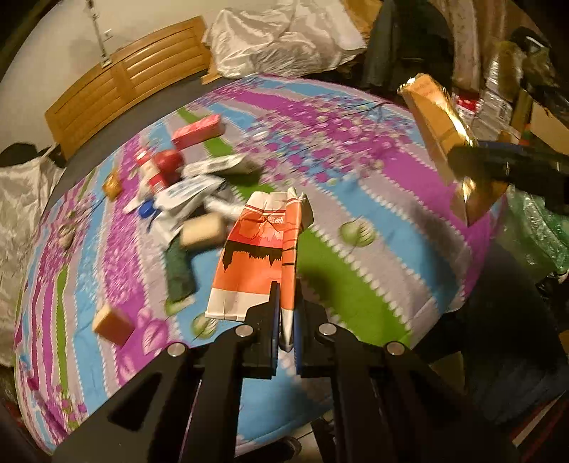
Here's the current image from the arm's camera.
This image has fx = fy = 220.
Would the surface at (313, 55) be farther from the viewpoint than the surface at (197, 239)?
Options: No | Yes
Yes
Would the surface at (389, 396) be farther from the viewpoint than the surface at (198, 216)?
Options: No | Yes
No
Would the surface at (190, 74) be farther from the viewpoint than the surface at (282, 209)?
Options: No | Yes
Yes
What's the camera's distance to the surface at (146, 78)?
Options: 250 mm | 121 mm | 519 mm | 1074 mm
1074 mm
I'd like to know the distance between the surface at (198, 216) and the surface at (146, 78).
Options: 2499 mm | 1705 mm
1705 mm
